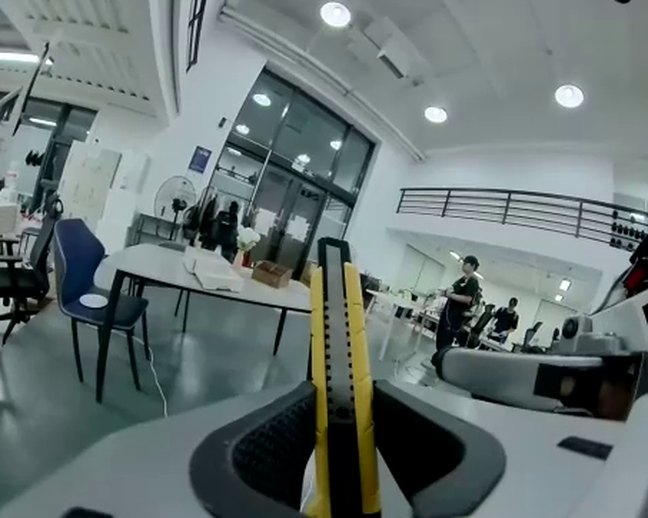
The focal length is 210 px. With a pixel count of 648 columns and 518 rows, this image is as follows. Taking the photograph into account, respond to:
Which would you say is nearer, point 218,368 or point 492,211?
point 218,368

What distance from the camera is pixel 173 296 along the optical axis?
7.565 ft

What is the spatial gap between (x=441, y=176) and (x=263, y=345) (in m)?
5.831

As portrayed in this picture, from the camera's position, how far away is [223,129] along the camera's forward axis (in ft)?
12.206

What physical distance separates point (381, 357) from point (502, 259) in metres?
4.024

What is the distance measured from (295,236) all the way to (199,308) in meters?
3.166

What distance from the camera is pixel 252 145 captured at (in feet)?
14.031

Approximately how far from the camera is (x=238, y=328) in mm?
2181

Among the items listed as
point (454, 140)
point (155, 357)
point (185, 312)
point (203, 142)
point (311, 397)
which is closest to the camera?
point (311, 397)

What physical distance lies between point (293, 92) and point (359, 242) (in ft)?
13.516

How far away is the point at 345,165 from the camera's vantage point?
18.108 feet

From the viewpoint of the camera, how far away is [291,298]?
1.179 meters

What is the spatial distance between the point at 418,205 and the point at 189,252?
5.788 metres

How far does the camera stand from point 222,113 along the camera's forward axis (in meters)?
3.621

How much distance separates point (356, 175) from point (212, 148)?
3.641m

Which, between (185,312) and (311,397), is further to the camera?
(185,312)

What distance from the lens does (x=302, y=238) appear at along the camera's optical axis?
17.244 ft

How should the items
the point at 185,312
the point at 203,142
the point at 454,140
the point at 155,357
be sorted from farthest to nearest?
1. the point at 454,140
2. the point at 203,142
3. the point at 185,312
4. the point at 155,357

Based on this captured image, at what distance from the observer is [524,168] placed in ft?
11.514

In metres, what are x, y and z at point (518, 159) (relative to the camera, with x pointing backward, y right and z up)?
(-3.652, 4.387, 2.386)

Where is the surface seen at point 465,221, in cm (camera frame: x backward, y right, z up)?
(-438.1, 324.6, 92.2)

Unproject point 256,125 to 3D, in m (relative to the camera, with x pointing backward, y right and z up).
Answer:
(-4.274, -1.484, 2.916)

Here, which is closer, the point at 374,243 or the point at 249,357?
the point at 249,357
